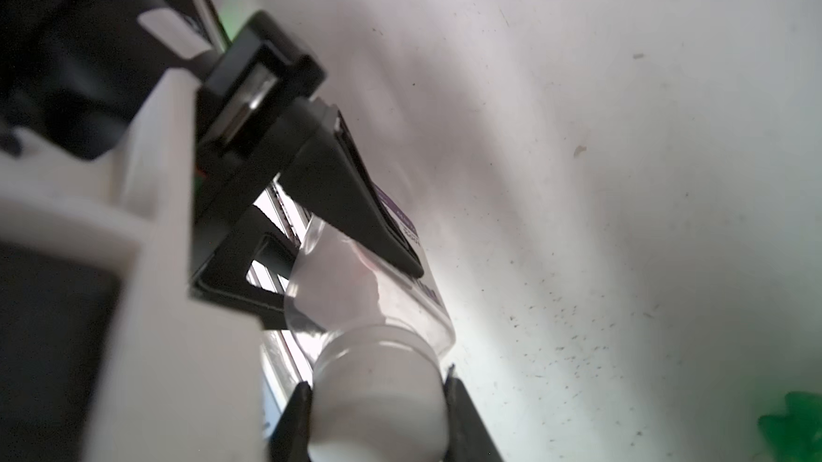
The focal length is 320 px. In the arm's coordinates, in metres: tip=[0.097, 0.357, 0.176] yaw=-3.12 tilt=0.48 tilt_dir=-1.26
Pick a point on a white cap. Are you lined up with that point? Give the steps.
White cap: at (378, 432)
Spot straight below the gripper: (381, 397)
Error right in the image ≈ 0.001 m
Error up in the image ≈ -0.001 m
Image right, in the arm's axes = (cos(yaw), sin(yaw)) = (cos(-3.12), sin(-3.12)) = (-1.000, -0.022)
Image up, in the arm's axes = (-sin(yaw), cos(yaw)) = (0.022, -1.000)
Move = error right · image right + error up · image up = 0.001 · (-1.000, -0.022) + (-0.001) · (0.022, -1.000) = (-0.001, 0.001) m
Goal = tip + move = (0.097, 0.357) + (-0.001, 0.001) = (0.096, 0.358) m
Length of the move = √((-0.001)² + 0.001²) = 0.001 m
Lined up (within 0.02 m)? 0.001 < 0.02, so yes
